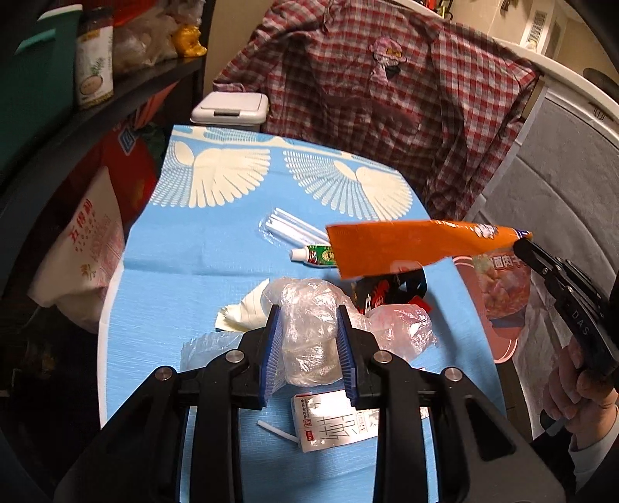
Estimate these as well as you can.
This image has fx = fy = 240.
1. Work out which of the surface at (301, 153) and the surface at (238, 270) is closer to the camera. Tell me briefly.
Going with the surface at (238, 270).
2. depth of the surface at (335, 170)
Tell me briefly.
Approximately 0.425 meters.
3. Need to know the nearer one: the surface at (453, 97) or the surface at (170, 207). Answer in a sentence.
Pretty sure it's the surface at (170, 207).
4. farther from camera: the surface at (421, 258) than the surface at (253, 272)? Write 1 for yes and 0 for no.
0
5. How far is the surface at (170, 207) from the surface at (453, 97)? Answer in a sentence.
That's roughly 0.647 meters.
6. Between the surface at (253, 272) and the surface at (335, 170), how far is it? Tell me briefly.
About 0.267 meters, straight-line.
